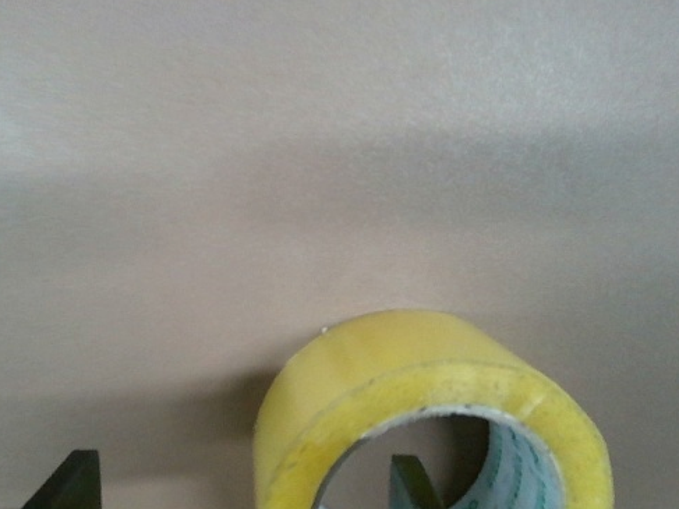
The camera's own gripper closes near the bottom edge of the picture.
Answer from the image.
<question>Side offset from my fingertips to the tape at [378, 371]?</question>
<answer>Right 3.7 cm.</answer>
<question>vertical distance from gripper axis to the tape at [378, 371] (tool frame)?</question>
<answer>Up 4.0 cm.</answer>
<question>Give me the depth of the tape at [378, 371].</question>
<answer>About 14.5 cm.</answer>
